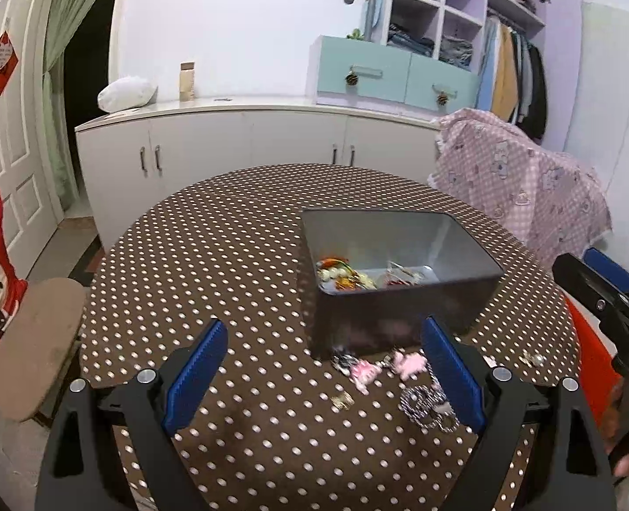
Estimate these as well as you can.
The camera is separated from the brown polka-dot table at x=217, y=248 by 267 mm.
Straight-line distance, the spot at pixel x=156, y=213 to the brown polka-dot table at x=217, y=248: 125 mm.
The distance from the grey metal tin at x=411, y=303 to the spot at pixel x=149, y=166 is 1072 mm.
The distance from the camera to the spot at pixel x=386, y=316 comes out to 158 mm.
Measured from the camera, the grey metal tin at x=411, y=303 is 155 mm away.
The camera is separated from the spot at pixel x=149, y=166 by 876 mm.
